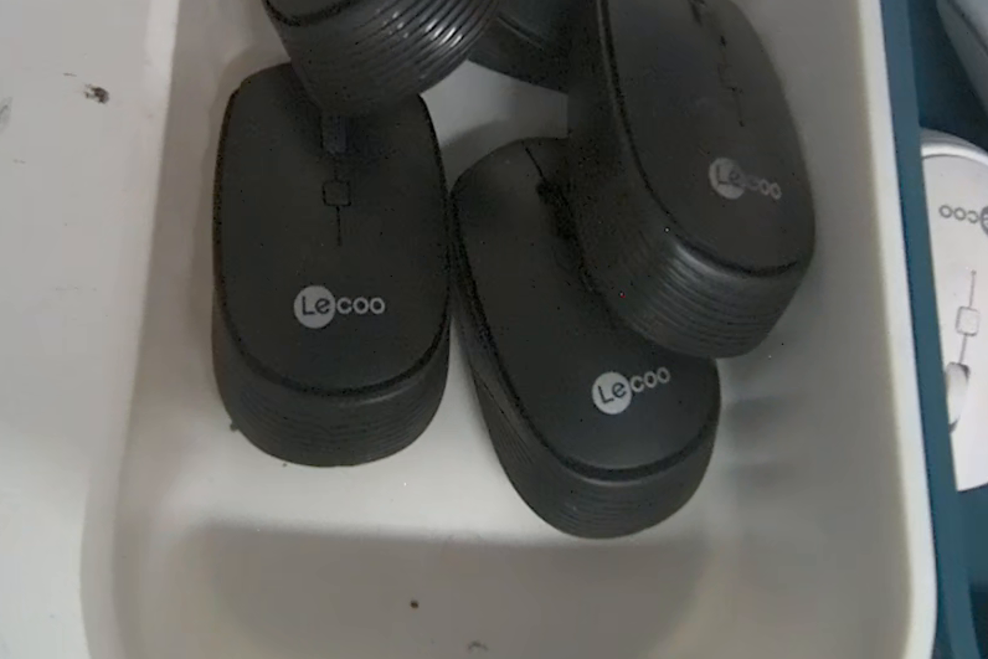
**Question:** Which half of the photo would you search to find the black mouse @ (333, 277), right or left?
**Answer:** left

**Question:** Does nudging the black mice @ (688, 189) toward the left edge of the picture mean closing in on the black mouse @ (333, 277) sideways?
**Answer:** yes

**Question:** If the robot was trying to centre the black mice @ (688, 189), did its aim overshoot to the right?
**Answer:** no

